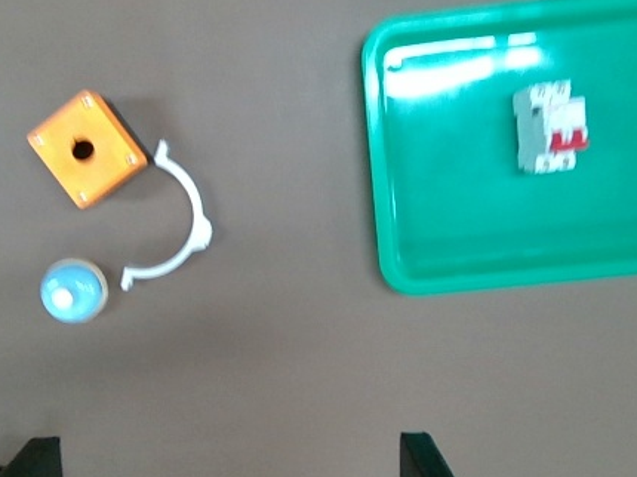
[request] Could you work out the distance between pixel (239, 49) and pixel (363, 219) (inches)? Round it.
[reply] My estimate is 8 inches.
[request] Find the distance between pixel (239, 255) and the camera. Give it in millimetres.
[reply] Pixel (239, 255) sits about 583 millimetres away.
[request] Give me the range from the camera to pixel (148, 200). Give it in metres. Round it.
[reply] 0.57 metres, roughly.
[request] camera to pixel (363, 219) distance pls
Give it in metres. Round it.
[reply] It's about 0.58 metres away.
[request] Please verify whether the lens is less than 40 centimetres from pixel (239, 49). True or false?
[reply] False.
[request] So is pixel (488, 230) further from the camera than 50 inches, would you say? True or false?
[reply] False.
